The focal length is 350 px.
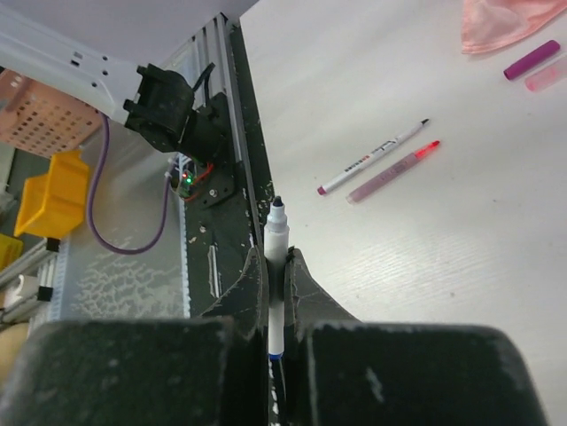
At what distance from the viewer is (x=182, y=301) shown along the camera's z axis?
1.533ft

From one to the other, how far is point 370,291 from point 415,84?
0.740 feet

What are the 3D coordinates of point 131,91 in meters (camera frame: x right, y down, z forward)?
(-0.175, -0.141, 0.396)

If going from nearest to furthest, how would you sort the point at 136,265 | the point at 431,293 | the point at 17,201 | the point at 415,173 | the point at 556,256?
1. the point at 556,256
2. the point at 431,293
3. the point at 415,173
4. the point at 136,265
5. the point at 17,201

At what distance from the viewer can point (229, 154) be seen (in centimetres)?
49.6

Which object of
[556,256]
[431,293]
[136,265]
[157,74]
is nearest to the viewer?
[556,256]

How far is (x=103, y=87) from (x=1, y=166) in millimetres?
4627

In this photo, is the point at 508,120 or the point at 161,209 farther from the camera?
the point at 161,209

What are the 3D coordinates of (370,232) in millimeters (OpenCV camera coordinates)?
(88, 19, 348)

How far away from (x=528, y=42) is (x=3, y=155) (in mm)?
5042

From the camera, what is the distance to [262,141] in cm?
49.0

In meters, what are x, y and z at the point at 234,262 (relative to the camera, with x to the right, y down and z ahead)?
(-0.062, 0.061, 0.437)

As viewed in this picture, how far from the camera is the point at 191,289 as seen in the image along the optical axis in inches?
18.21

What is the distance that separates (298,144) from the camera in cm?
44.2

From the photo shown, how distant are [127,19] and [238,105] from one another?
1.018ft

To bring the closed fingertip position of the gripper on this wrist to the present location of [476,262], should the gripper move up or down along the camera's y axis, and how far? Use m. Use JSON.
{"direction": "down", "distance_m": 0.023}

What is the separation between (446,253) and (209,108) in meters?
0.411

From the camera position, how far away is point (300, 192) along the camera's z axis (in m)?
0.416

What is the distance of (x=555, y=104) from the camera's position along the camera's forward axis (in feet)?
0.948

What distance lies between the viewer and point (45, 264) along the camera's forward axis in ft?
2.456

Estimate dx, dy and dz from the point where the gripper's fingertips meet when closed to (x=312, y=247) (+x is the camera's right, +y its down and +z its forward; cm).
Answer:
(3.4, 2.0, 23.3)

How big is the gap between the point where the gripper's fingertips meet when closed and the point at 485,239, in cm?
22.0

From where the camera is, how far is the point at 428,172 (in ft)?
1.093

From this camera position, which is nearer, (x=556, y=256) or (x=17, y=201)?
(x=556, y=256)

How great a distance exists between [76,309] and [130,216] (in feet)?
0.634

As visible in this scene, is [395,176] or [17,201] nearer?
[395,176]

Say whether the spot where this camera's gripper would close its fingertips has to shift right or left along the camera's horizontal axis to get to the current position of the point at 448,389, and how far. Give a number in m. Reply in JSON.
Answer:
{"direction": "right", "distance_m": 0.017}
